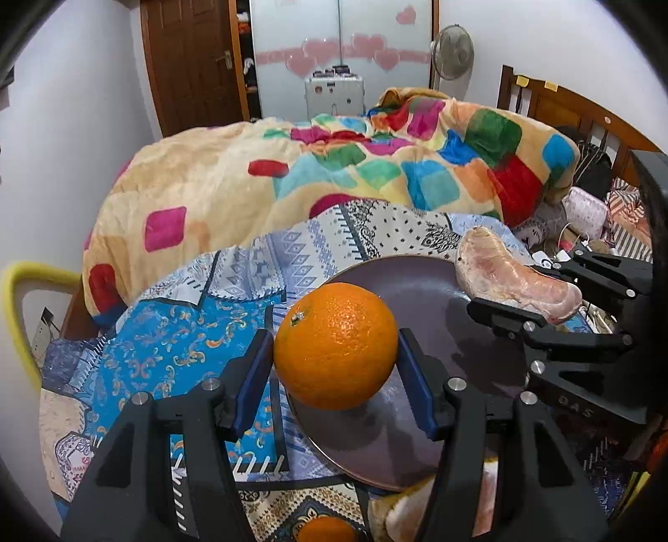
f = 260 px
Operator: Teleop here, how wide is the big orange seen at x=335, y=347 so I can set the jaws?
1: 8.0 cm
2: 5.1 cm
3: 3.3 cm
4: 2.1 cm
Robot: 2
Operator: What depth does the camera see the colourful blanket seen at x=198, y=191 at?
1: 42.1 cm
2: 19.8 cm
Robot: 1
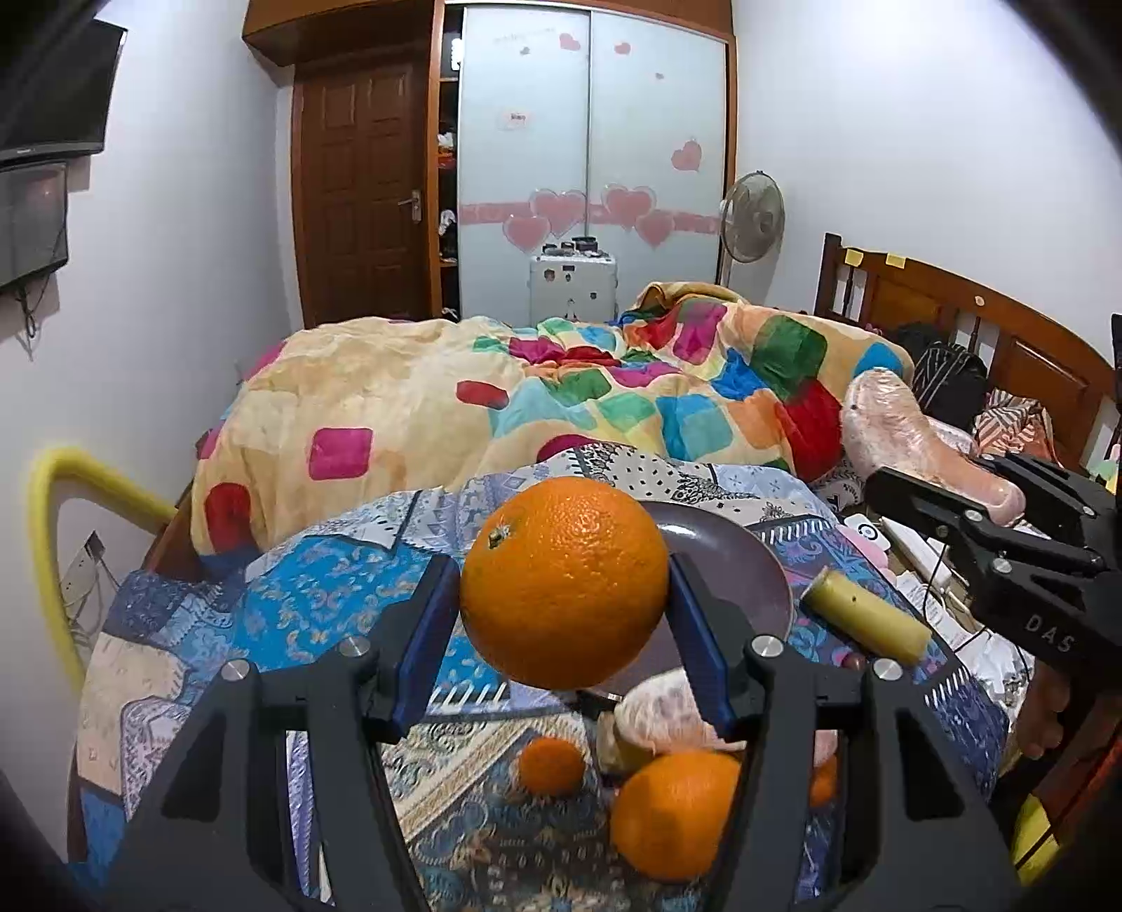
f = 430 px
Operator: What depth does the camera see the dark brown round plate seen at x=738, y=568 at?
1: 30.1 cm
2: 47.8 cm
3: 75.8 cm
Robot: 1
